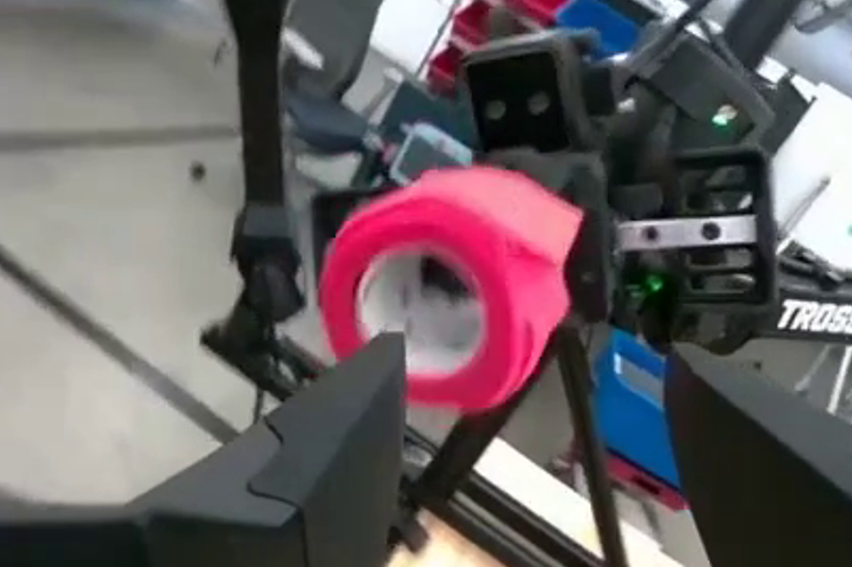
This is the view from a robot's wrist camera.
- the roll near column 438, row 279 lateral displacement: left: 2 cm
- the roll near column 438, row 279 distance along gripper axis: 5 cm
